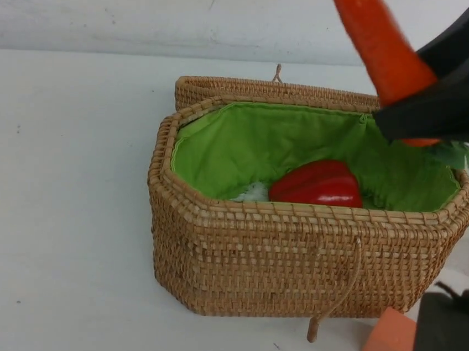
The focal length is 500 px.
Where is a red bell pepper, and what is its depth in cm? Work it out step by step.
Pixel: (320, 183)
Edge pixels: (280, 178), (358, 184)
Span in pixels = √((358 − 280)² + (184 − 178)²) = 78 px
True span ≈ 7.6 cm
Depth = focal length × true span / span in pixels = 500 × 7.6 / 78 = 48.7 cm
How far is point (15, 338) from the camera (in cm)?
40.0
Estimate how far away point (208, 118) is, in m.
0.45
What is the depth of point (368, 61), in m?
0.30
